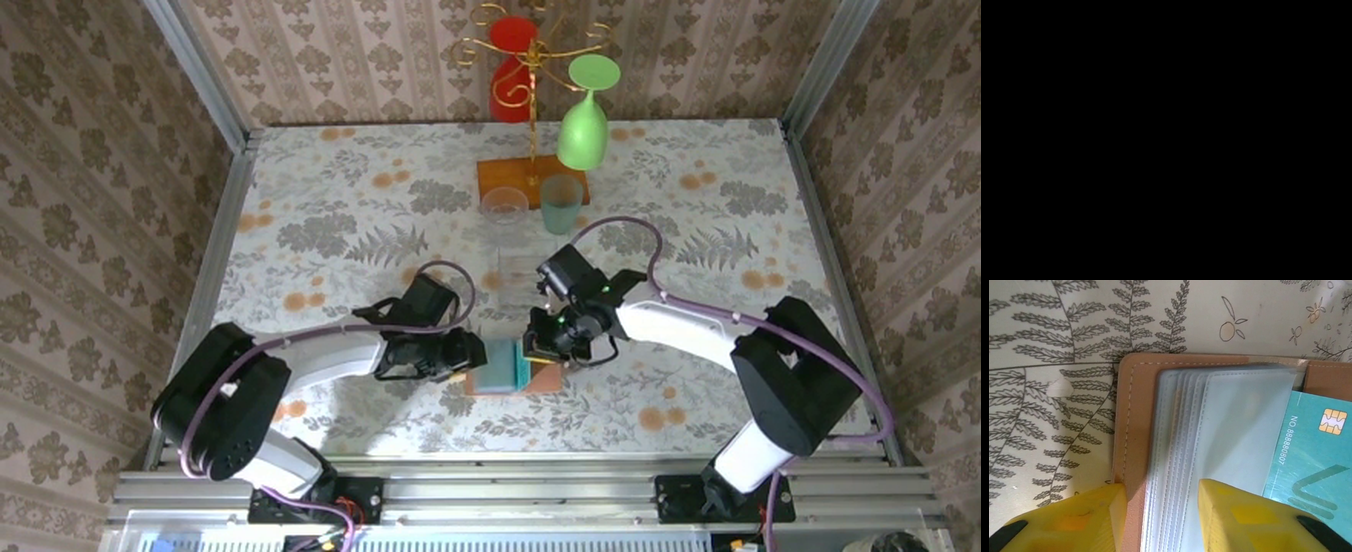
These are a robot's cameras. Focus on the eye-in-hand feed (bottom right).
distance from fingertips to the teal plastic credit card located at (1315, 453)? I need it in m. No need to be exact. Digits only. 0.08
